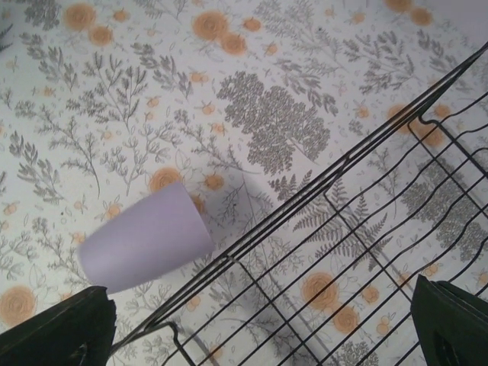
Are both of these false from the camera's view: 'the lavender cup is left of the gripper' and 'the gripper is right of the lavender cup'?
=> no
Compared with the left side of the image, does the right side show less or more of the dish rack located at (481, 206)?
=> more
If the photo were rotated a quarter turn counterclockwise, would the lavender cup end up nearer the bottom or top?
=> bottom
